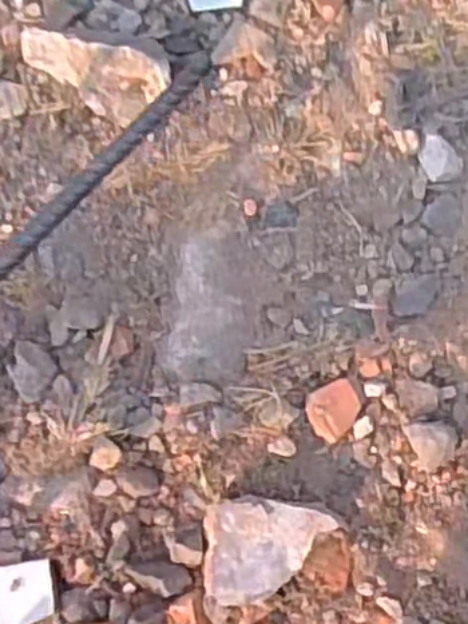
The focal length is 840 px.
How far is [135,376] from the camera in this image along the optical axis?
0.513 meters

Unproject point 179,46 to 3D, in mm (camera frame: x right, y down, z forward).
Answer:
(-33, -169, 568)

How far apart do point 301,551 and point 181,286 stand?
176 mm

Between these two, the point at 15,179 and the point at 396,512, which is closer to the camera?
the point at 396,512

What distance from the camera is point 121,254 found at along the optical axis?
0.533 meters

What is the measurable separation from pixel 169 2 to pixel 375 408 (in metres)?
0.296

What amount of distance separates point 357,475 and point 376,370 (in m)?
0.065

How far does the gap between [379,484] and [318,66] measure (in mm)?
273

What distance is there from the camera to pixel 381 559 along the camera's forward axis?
48.2 cm

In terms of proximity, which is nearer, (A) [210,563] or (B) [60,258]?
(A) [210,563]

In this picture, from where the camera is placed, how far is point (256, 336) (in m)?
0.511

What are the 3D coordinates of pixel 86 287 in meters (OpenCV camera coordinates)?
(-0.088, -0.013, 0.528)

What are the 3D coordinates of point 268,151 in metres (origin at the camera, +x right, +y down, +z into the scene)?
(0.023, -0.101, 0.549)

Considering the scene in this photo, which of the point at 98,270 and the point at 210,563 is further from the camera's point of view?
the point at 98,270

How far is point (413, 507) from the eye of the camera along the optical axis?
491mm

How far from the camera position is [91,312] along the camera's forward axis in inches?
20.58

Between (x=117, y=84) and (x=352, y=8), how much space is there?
0.164 m

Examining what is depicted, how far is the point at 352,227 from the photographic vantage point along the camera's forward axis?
0.532 m

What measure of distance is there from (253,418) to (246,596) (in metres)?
0.104

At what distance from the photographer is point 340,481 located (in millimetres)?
501

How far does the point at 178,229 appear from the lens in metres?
0.533
